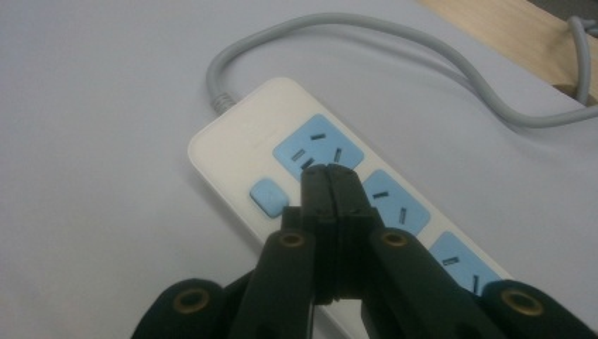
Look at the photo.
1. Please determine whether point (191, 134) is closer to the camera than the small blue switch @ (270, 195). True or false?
False
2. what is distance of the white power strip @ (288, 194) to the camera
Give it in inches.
Approximately 5.6 inches
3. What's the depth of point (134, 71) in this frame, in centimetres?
Approximately 19.6 centimetres
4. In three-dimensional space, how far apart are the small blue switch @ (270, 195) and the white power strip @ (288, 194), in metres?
Approximately 0.009 metres
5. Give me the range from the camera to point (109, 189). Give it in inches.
Approximately 6.6 inches
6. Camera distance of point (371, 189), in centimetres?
Approximately 14.6 centimetres
